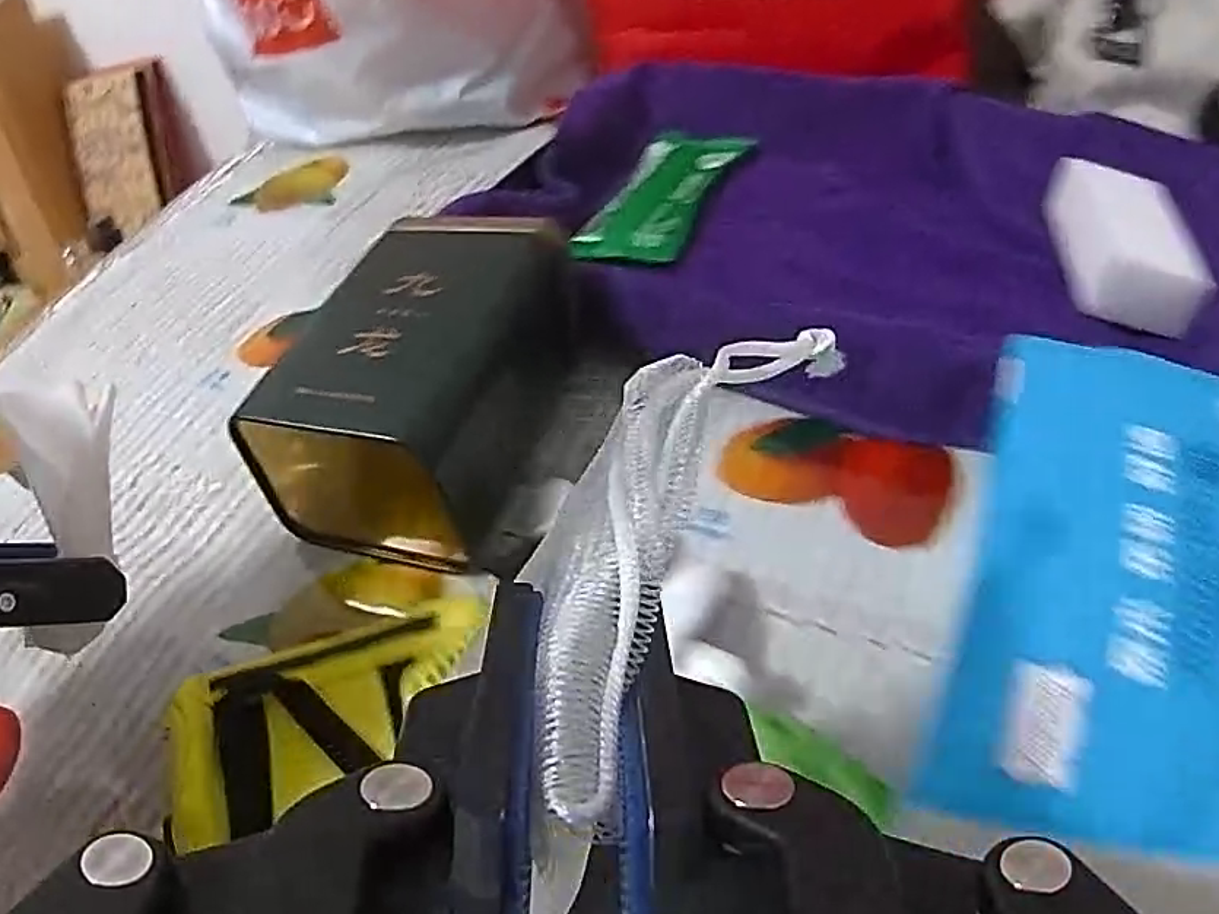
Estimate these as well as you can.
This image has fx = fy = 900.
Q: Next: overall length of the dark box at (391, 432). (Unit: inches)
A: Somewhere around 5.3 inches.
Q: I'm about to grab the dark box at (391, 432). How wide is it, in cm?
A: Approximately 9.0 centimetres.
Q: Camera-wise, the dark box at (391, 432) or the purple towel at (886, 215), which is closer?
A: The dark box is closest.
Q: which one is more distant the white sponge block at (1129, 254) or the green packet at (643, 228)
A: The green packet, by depth.
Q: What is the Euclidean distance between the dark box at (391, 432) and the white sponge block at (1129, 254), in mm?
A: 277 millimetres
